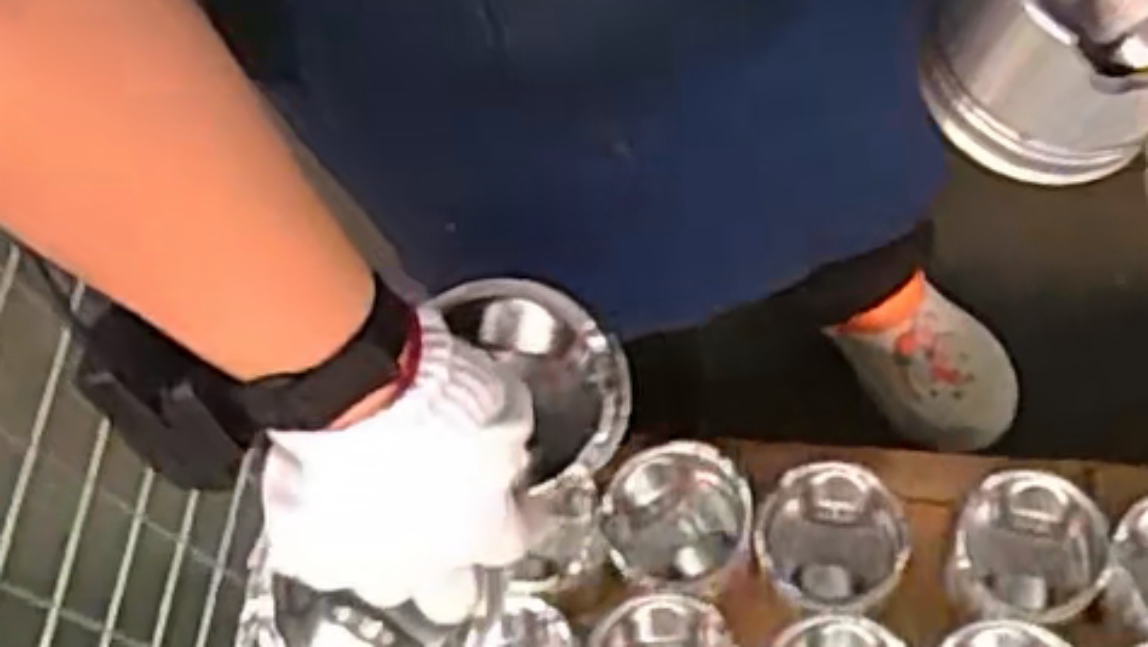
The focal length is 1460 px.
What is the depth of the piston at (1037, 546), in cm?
89.8
